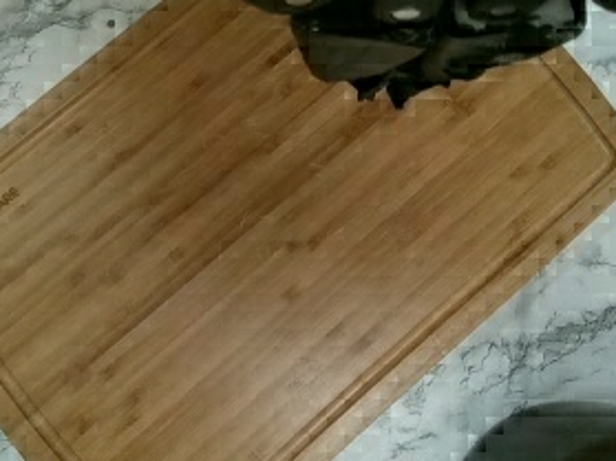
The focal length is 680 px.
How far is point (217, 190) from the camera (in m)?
0.44
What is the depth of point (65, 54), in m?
0.47
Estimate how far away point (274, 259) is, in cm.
42.5
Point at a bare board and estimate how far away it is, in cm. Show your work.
Pixel: (221, 290)
Endpoints: (117, 39), (407, 389)
Size in the image = √((407 − 117)² + (389 − 39)²) = 455 px
Actual size ≈ 29.6 cm
Distance from the camera = focal length × actual size / size in the image = 680 × 29.6 / 455 = 44.2 cm
